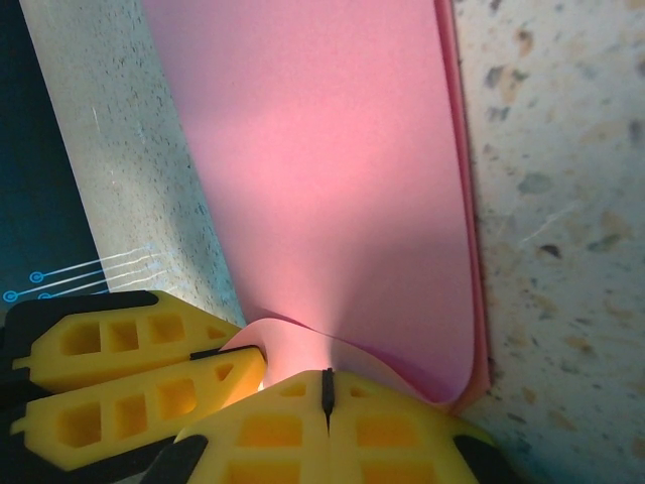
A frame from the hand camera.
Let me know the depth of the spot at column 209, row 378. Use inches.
4.5 in, roughly.
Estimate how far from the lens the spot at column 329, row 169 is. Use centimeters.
7.6 cm from the camera.
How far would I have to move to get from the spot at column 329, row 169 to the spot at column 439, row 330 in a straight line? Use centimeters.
About 3.5 cm apart.
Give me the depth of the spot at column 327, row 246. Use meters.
About 0.084 m.
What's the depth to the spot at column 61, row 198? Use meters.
About 0.588 m.
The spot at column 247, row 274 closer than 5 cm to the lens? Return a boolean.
False
